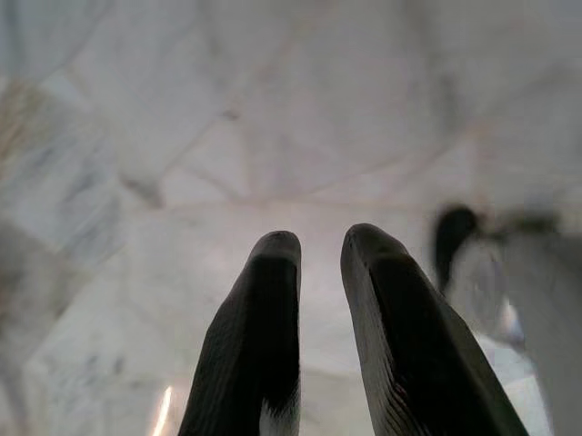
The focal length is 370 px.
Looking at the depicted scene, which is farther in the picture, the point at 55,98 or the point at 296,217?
the point at 55,98

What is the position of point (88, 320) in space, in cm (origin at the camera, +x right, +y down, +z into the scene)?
(-50.4, 24.4, 90.4)

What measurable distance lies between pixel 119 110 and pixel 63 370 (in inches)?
26.33

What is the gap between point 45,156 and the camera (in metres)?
0.877

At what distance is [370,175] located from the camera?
654 mm

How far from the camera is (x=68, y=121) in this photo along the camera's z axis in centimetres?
85.4

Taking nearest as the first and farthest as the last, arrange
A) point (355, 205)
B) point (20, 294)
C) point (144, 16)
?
point (355, 205) < point (144, 16) < point (20, 294)

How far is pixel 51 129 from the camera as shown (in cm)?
86.6

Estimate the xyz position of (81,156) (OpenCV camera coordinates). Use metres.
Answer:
(-0.494, -0.146, 0.854)

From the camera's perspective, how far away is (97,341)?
906 mm

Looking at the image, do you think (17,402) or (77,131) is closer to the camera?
(77,131)

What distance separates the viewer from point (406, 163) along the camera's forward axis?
633 millimetres

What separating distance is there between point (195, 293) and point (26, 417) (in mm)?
644

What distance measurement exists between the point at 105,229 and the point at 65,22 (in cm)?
47.7

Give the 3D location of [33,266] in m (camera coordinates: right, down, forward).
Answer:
(-0.655, 0.116, 0.925)

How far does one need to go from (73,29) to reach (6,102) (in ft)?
0.813

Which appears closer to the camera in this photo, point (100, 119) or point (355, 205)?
point (355, 205)

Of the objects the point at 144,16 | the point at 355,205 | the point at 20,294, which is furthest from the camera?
the point at 20,294

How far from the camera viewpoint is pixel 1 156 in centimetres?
91.2

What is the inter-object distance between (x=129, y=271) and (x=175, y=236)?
0.147 metres

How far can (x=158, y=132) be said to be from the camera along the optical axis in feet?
2.674

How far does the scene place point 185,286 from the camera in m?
0.830

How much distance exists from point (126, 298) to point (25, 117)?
0.494 meters
